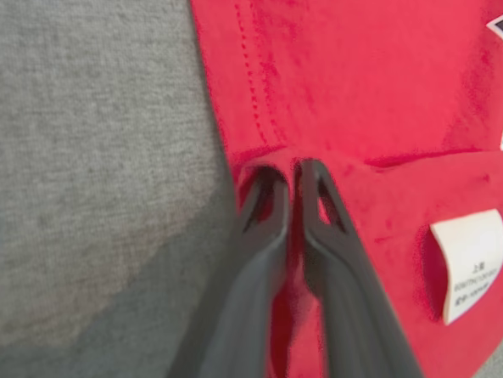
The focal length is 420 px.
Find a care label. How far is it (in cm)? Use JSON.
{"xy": [471, 261], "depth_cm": 12.6}
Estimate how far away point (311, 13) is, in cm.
12.0
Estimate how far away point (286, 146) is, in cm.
11.0
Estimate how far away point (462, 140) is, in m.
0.160
